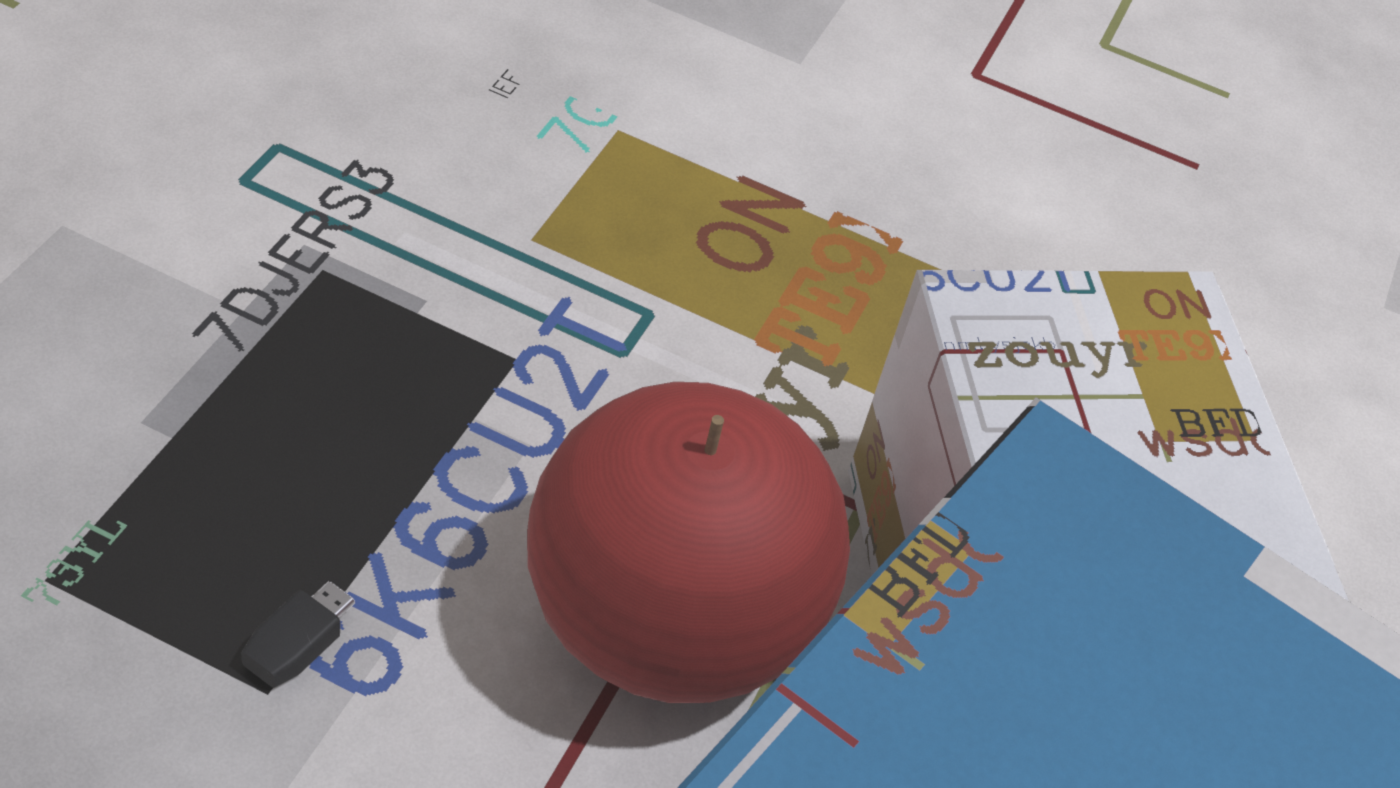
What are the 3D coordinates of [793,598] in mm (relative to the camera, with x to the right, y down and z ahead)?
(19, 42, 380)

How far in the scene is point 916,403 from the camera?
41.1 centimetres

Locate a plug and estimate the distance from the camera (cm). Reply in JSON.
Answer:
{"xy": [296, 634], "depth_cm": 40.5}

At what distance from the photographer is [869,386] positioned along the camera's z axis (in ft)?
1.60

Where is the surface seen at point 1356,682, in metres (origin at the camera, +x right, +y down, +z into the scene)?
(0.068, 0.030, 0.189)

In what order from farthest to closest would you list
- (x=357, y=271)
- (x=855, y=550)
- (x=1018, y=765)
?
(x=357, y=271) → (x=855, y=550) → (x=1018, y=765)

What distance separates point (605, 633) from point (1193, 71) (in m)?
0.32

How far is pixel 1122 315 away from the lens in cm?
40.9

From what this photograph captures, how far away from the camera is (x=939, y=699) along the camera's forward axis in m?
0.18

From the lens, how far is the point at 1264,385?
508 millimetres

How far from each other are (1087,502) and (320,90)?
1.233 ft

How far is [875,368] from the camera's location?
49.1 centimetres

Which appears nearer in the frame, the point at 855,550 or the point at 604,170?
the point at 855,550

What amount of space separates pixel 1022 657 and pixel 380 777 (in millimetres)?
239

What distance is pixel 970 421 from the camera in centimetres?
38.2

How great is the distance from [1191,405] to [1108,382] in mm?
18

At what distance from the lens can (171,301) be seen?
470 millimetres

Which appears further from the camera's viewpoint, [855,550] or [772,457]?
[855,550]
